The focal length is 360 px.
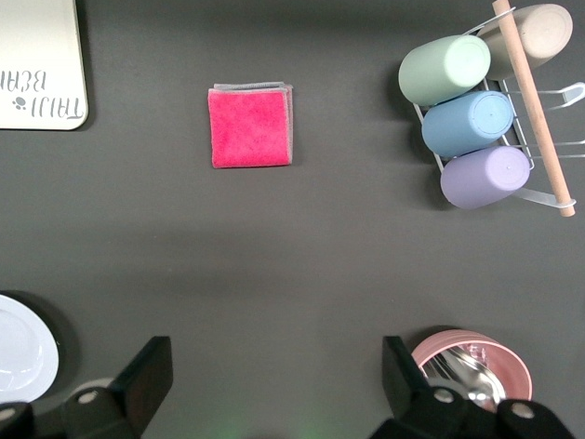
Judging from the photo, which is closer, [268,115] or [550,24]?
[550,24]

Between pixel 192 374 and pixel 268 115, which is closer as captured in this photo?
pixel 268 115

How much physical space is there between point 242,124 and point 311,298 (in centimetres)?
30.5

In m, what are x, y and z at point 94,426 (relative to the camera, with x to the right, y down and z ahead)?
(-0.052, 0.054, 0.093)

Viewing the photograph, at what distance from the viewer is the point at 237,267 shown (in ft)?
1.98

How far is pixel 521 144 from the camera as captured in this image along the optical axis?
536mm

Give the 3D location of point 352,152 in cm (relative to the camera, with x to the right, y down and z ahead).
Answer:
(9.3, -10.3, 55.6)

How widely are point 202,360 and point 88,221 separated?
309mm

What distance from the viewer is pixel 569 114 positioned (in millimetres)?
537

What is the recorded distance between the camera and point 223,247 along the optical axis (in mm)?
596

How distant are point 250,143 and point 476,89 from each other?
33.2 centimetres

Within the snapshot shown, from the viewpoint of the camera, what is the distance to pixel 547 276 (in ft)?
1.96

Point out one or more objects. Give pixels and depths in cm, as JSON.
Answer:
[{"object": "pink bowl", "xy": [471, 365], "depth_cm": 56.3}]

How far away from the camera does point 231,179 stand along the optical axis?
569mm

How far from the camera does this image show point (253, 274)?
60.6cm

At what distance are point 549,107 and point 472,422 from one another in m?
0.59

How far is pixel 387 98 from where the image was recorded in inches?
21.14
